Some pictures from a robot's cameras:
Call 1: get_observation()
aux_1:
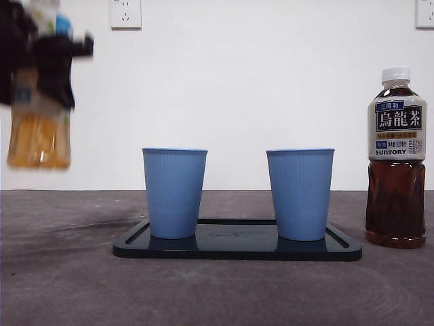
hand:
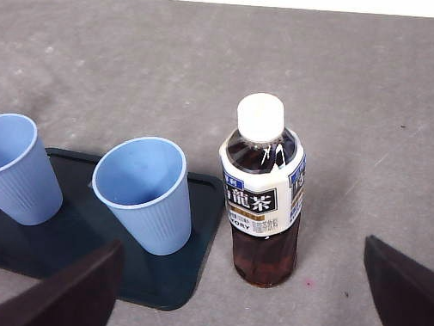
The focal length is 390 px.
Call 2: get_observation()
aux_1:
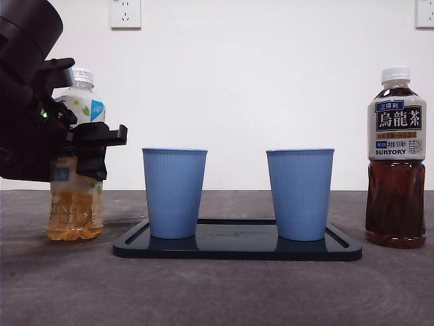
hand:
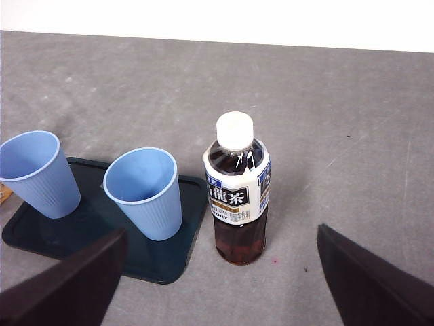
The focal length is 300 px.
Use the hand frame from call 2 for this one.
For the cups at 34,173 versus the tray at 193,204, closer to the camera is the cups.
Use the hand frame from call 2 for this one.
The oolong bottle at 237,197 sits 27 centimetres from the camera.
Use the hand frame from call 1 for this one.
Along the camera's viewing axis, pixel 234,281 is 39 centimetres out.
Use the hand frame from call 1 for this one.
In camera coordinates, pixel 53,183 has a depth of 44 centimetres.
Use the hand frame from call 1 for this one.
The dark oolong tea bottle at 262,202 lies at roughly 27 centimetres from the camera.
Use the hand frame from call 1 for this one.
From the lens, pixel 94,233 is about 43 centimetres away.
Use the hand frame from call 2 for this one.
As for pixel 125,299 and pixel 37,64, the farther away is pixel 37,64.
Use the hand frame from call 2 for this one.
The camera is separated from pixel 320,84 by 61 centimetres.
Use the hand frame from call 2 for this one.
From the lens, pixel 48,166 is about 36 centimetres away.
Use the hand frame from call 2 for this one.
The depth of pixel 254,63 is 67 centimetres.
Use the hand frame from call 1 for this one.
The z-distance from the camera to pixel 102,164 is 36 centimetres.
